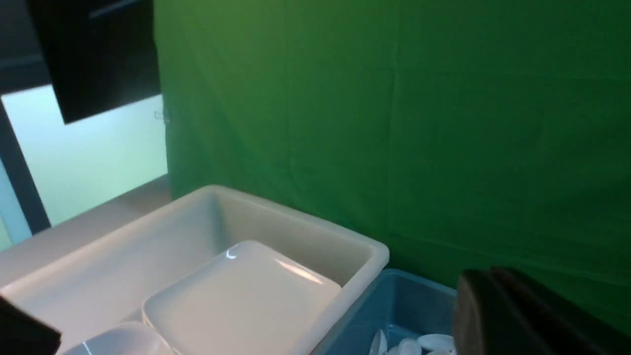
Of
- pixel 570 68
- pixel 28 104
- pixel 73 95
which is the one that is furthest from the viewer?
pixel 28 104

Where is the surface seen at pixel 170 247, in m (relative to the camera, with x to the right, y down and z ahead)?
(-0.274, 0.111, 0.798)

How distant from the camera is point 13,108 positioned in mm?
1466

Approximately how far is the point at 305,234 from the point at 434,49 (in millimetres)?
363

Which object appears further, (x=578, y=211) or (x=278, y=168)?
(x=278, y=168)

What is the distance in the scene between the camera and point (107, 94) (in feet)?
3.008

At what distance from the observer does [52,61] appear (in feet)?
2.836

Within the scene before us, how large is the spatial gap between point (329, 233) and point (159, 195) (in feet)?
1.917

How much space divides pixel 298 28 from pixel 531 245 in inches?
17.19

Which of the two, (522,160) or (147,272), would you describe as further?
(147,272)

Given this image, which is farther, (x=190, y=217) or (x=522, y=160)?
(x=190, y=217)

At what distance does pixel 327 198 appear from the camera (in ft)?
2.437

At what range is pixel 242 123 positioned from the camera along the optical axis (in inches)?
30.67

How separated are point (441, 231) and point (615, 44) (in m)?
0.314

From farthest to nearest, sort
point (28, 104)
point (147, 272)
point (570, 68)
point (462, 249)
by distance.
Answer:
1. point (28, 104)
2. point (147, 272)
3. point (462, 249)
4. point (570, 68)

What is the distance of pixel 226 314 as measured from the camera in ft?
2.119

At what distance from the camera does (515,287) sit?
97 millimetres

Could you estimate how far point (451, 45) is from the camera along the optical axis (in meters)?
0.538

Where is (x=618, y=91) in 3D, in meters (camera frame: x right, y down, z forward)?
(0.306, -0.098, 0.468)

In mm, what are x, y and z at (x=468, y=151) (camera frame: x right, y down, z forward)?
(186, -44, 581)

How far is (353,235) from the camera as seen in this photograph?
0.709 m

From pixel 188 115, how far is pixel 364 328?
1.660 ft

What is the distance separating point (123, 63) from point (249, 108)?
0.344 metres
